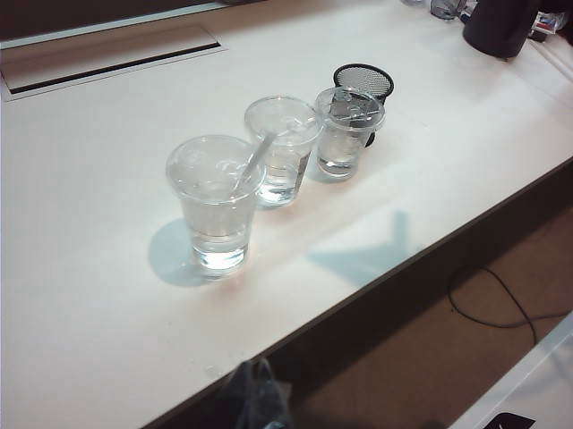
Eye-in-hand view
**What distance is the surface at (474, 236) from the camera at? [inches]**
I'd say 58.2 inches.

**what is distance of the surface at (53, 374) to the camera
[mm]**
The depth is 399 millimeters.

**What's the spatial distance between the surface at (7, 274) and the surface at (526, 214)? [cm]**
approx 166.0 centimeters

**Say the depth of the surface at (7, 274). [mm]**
Depth: 459 millimeters.

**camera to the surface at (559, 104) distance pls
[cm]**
That's 82.2 centimeters.

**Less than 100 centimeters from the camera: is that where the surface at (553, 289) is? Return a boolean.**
false

